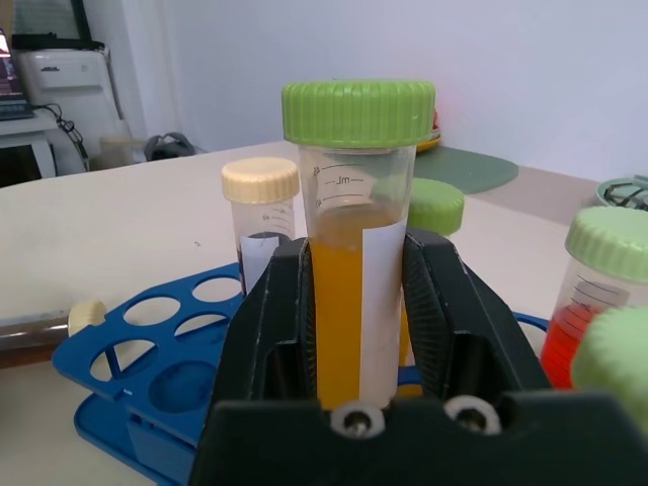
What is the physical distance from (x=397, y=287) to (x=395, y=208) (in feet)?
0.070

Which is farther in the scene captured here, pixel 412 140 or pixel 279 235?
pixel 279 235

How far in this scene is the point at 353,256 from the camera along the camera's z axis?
0.299 feet

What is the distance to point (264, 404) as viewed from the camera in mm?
59

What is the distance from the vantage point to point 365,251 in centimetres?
9.1

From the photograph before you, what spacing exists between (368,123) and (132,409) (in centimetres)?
13.4

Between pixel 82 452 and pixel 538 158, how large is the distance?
2.049ft

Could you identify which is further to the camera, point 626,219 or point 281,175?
point 281,175

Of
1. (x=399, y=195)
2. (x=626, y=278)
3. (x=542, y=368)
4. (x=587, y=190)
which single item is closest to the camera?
(x=542, y=368)

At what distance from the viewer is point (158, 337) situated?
0.178 meters

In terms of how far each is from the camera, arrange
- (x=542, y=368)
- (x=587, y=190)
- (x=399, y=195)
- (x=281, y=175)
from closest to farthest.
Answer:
1. (x=542, y=368)
2. (x=399, y=195)
3. (x=281, y=175)
4. (x=587, y=190)

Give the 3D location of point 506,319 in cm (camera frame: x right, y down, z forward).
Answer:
(3.3, 1.3, 7.0)

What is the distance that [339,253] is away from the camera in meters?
0.092

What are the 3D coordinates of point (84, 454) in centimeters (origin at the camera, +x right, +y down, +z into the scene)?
(-10.7, 9.6, 18.0)

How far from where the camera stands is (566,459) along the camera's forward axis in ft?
0.159

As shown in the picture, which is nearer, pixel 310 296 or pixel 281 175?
pixel 310 296

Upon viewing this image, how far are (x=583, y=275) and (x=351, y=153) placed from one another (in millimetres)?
99

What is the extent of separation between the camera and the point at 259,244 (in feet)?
0.583

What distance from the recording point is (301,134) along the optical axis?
0.083 meters

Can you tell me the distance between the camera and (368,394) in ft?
0.356

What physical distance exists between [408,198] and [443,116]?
2.107 feet

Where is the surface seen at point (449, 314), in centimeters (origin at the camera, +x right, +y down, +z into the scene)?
(2.2, 1.2, 6.8)
